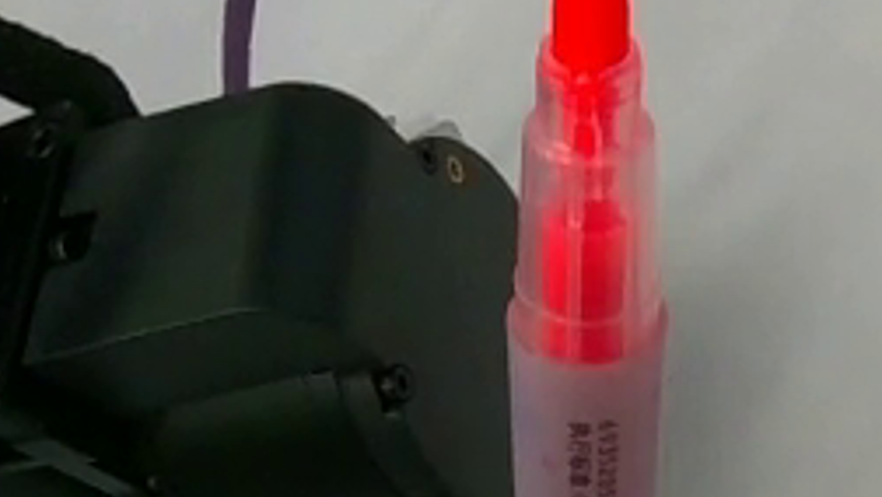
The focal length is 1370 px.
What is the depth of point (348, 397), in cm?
17.8
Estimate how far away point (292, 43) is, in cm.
54.3
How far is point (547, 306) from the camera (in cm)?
8.8
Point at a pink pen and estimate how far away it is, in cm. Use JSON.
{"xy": [586, 302], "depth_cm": 8.7}
